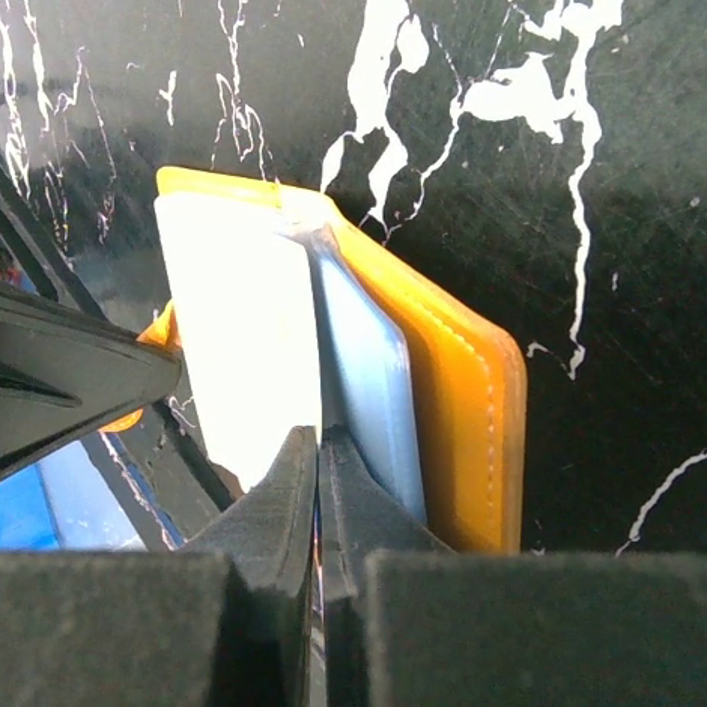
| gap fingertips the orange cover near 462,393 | 4.1 cm. |
